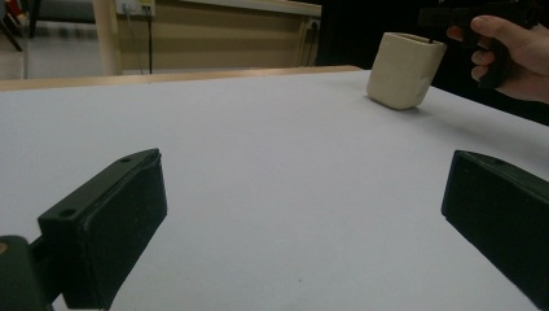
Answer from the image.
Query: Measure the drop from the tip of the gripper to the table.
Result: ~8.6 centimeters
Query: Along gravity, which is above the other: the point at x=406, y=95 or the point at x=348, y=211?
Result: the point at x=406, y=95
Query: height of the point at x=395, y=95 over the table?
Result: ~2.4 centimeters
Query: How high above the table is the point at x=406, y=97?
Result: ~2.5 centimeters
